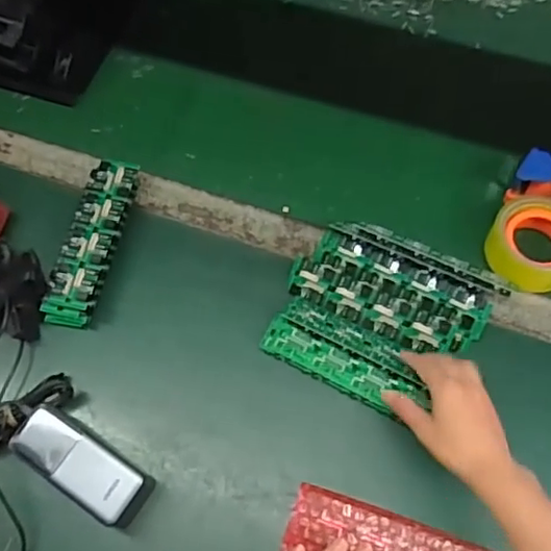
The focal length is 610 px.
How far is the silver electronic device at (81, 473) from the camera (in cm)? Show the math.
Edge pixels: (25, 420), (139, 509)
Physical size ≈ 13.8 cm
Apparent size = sqrt((139 - 25)^2 + (509 - 420)^2) = 145 px
Distance = focal length * physical size / apparent size = 610 * 13.8 / 145 = 58.1 cm
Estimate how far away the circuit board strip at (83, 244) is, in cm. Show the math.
Edge pixels: (118, 162), (60, 325)
Physical size ≈ 19.4 cm
Apparent size = sqrt((118 - 60)^2 + (325 - 162)^2) = 173 px
Distance = focal length * physical size / apparent size = 610 * 19.4 / 173 = 68.4 cm
